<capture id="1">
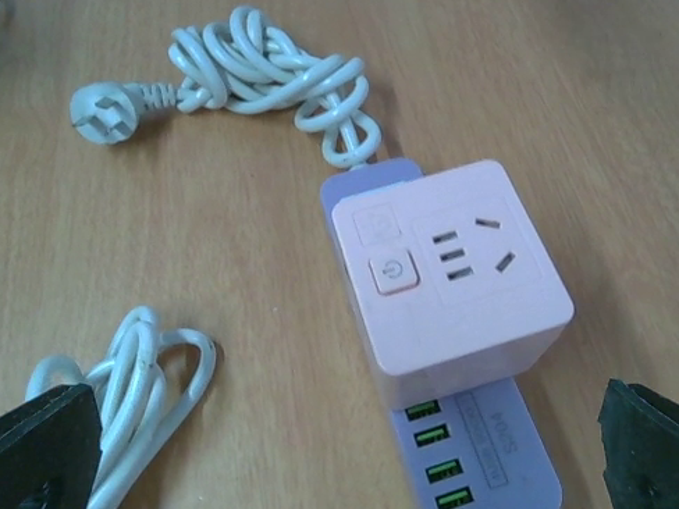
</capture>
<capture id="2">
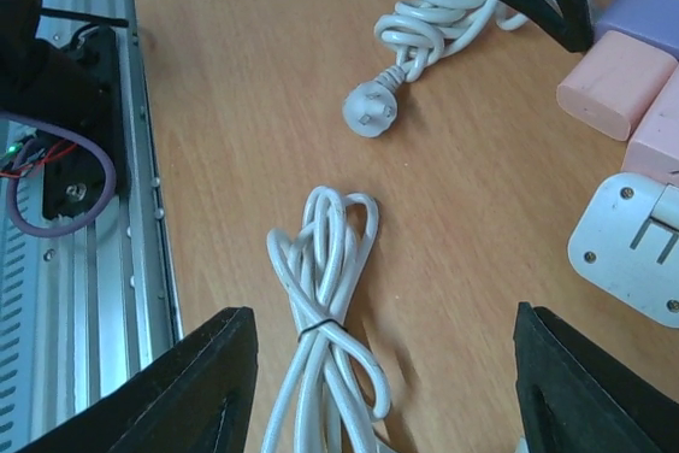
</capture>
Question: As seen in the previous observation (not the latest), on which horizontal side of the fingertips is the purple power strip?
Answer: right

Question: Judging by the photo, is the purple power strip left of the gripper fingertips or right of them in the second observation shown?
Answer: right

